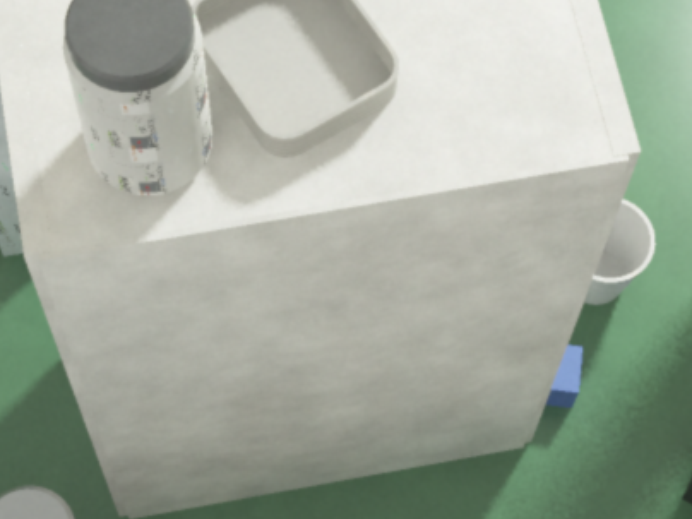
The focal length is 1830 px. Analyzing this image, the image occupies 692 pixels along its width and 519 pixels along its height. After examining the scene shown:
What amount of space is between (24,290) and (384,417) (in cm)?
36.9

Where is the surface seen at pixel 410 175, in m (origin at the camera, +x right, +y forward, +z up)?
(0.035, 1.002, 0.046)

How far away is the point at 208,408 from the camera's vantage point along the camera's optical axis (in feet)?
4.122

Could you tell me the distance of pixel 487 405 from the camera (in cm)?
137.4

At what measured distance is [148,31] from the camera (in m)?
0.884

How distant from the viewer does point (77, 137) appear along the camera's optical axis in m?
1.007

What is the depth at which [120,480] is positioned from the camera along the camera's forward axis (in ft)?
4.494

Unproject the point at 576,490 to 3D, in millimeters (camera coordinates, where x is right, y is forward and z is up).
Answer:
(187, 1487, -188)

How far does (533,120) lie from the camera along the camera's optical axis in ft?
3.335

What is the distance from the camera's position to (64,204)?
3.251 feet

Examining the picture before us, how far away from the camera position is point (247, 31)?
3.384 ft

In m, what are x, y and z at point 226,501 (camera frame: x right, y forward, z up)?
(-0.096, 1.477, -0.195)

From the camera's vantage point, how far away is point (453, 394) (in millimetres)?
1335
